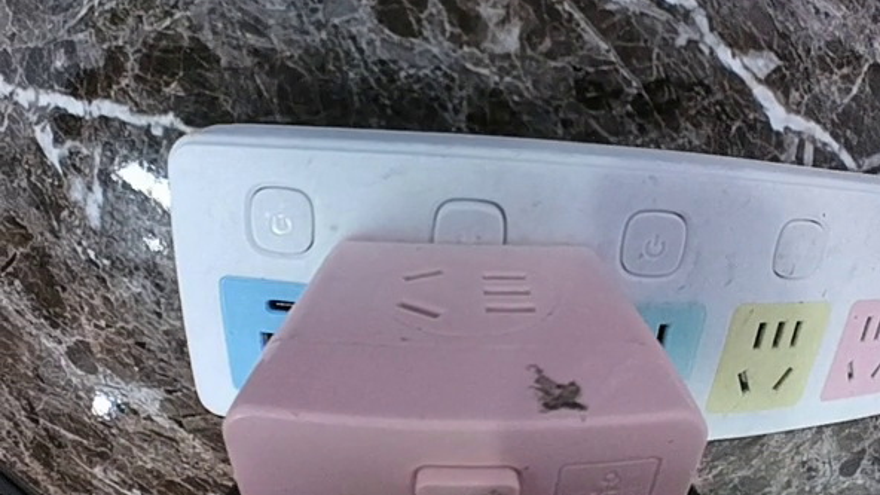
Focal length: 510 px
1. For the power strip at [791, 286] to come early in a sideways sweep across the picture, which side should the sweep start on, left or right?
right
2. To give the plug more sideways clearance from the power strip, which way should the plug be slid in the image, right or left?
left
